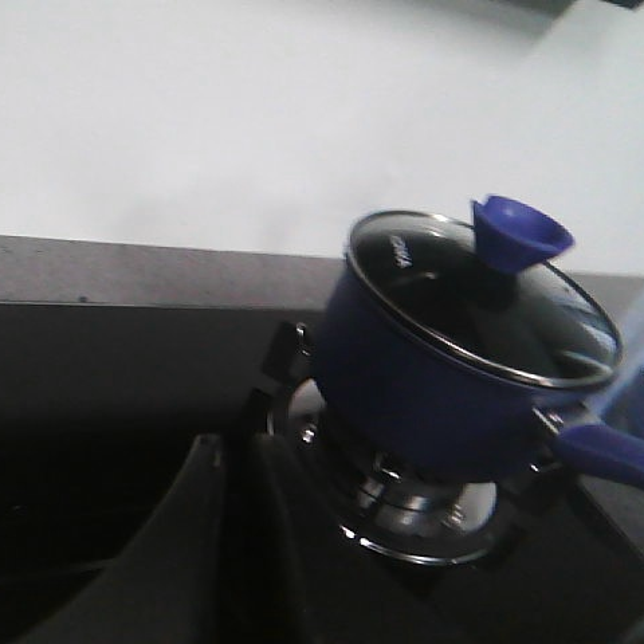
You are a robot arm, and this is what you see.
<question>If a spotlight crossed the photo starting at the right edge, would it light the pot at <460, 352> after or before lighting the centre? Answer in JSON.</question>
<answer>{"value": "before"}</answer>
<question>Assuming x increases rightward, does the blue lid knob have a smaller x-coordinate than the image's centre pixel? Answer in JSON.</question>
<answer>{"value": "no"}</answer>
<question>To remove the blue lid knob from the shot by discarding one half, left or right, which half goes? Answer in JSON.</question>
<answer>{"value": "right"}</answer>
